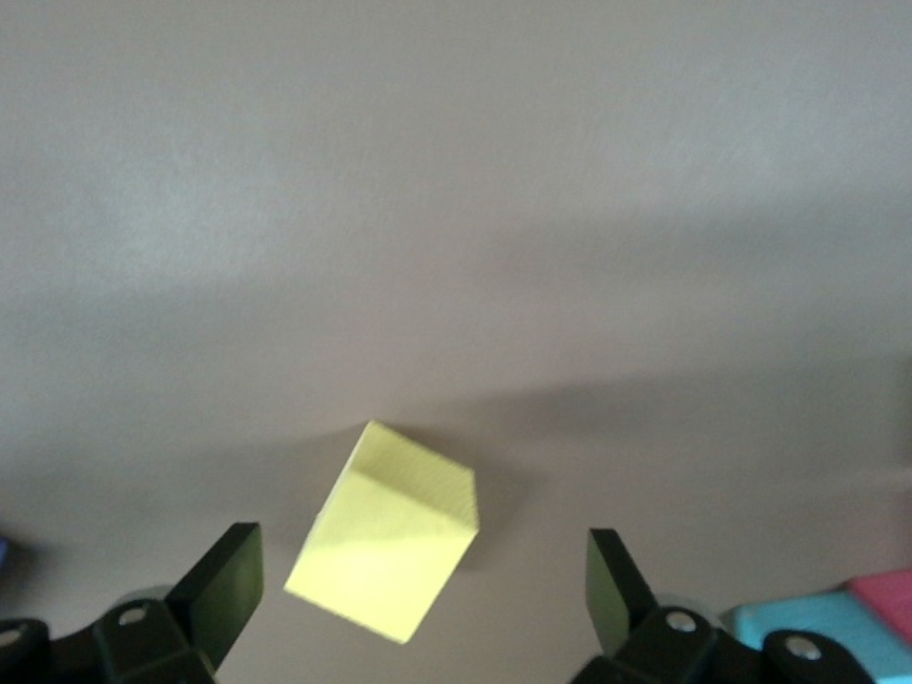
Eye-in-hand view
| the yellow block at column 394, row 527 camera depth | 22.9 cm |
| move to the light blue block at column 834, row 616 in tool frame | Right: 20.5 cm, then down: 8.8 cm, then forward: 11.5 cm |
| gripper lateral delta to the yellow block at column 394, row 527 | Left: 1.7 cm |
